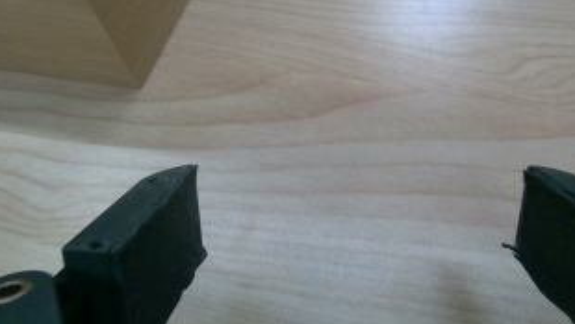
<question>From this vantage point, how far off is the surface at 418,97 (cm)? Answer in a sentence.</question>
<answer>In this image, the depth of the surface at 418,97 is roughly 15.3 cm.</answer>
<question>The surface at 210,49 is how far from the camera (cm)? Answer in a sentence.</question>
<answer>The depth of the surface at 210,49 is 17.7 cm.</answer>
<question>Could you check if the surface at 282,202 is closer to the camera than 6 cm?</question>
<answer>No</answer>
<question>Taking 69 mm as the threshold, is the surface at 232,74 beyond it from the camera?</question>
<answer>Yes</answer>
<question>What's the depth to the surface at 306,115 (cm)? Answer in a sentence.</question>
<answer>The z-distance from the camera to the surface at 306,115 is 15.4 cm.</answer>
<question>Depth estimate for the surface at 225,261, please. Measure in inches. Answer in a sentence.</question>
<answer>The distance between the lens and the surface at 225,261 is 5.1 in.</answer>
